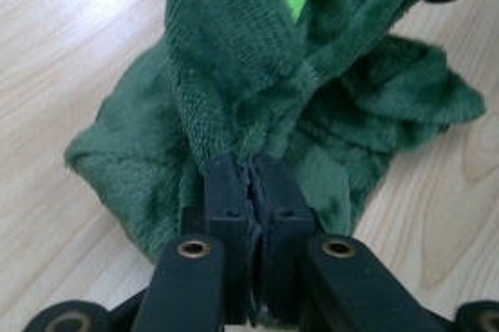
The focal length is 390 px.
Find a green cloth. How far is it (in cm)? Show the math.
Pixel: (355, 105)
Endpoints: (98, 112), (448, 67)
Span in the image = √((448 − 98)² + (112 − 67)²) = 353 px
Physical span ≈ 14.1 cm
Distance = focal length × physical span ÷ span in the image = 390 × 14.1 ÷ 353 = 15.6 cm
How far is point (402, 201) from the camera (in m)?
0.174
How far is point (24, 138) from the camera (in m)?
0.199
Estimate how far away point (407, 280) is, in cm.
15.8
